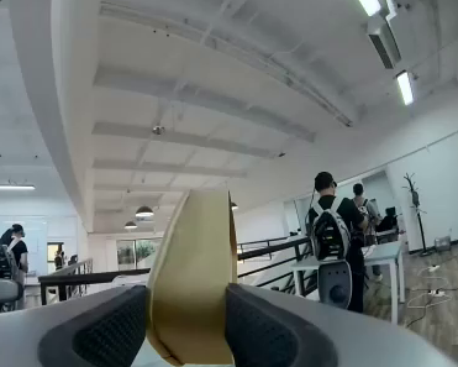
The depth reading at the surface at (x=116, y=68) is 2.17 meters.
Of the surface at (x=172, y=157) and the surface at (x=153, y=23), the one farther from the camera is the surface at (x=172, y=157).
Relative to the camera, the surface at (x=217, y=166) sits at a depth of 6.57 meters.
